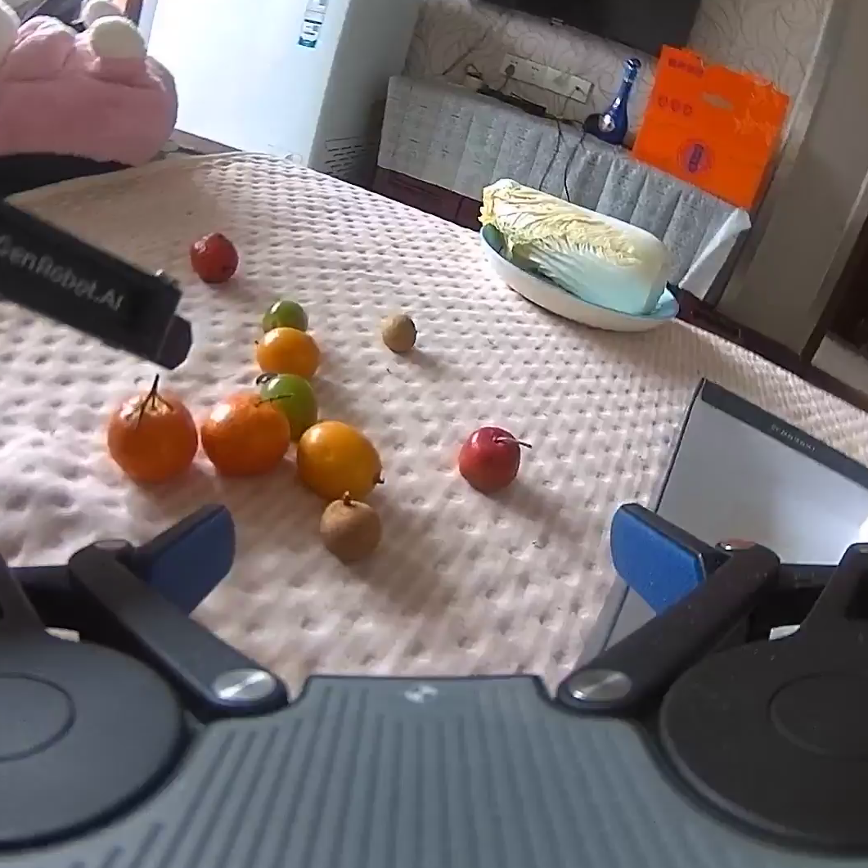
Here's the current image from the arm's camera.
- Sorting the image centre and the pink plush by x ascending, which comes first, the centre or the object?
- the object
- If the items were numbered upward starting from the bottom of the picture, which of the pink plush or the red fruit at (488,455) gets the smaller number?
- the red fruit
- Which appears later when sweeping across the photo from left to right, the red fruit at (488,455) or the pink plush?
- the red fruit
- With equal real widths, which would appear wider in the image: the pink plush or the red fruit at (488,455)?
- the red fruit
